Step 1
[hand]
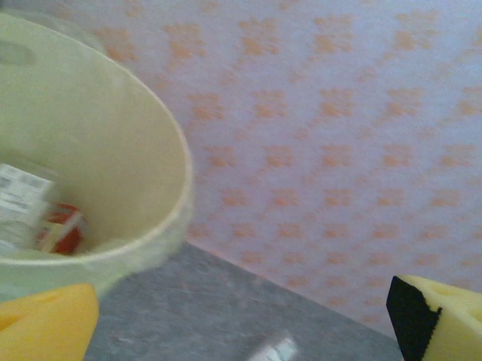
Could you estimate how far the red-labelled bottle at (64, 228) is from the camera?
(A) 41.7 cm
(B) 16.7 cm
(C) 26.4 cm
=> A
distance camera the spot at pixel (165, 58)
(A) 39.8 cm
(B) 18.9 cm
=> A
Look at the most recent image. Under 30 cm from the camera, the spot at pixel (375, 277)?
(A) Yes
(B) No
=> B
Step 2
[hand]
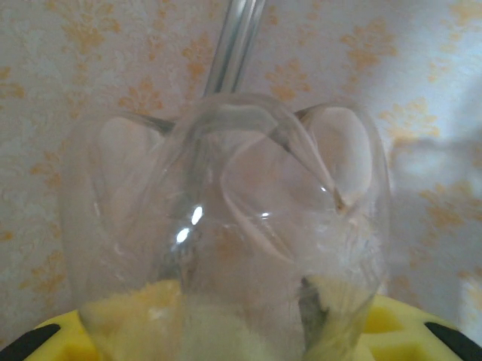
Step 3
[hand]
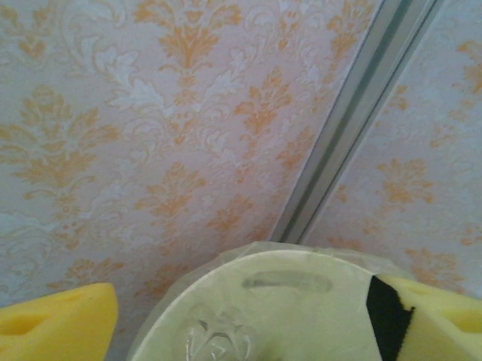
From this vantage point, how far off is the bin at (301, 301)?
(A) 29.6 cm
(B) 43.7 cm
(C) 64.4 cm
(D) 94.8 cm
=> A
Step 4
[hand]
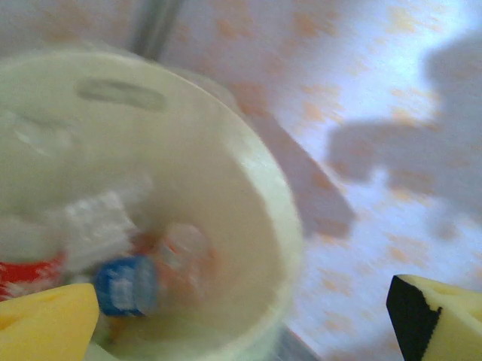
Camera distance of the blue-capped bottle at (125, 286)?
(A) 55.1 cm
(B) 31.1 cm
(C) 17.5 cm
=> B
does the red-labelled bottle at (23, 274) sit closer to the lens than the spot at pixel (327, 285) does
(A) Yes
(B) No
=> A
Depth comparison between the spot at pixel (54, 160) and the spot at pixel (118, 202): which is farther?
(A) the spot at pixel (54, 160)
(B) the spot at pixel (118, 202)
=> B
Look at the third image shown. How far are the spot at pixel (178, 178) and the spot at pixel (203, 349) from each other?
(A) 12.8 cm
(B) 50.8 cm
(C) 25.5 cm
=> A
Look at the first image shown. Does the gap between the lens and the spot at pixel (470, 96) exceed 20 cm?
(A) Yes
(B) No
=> A
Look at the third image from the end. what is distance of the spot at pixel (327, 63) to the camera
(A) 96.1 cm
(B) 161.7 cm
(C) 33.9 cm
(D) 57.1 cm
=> C
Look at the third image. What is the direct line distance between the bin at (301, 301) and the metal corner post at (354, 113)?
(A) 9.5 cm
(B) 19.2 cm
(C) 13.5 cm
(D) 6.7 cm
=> B
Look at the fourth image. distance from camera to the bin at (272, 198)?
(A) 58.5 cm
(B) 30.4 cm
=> B
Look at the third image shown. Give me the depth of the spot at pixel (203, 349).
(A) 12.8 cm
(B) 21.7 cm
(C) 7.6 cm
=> B
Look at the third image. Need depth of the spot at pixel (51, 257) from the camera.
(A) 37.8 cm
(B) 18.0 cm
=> B
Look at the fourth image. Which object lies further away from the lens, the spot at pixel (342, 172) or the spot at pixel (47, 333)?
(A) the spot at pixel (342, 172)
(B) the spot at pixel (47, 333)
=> A
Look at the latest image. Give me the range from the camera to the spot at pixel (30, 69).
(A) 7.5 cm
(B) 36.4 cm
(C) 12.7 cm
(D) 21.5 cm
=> D
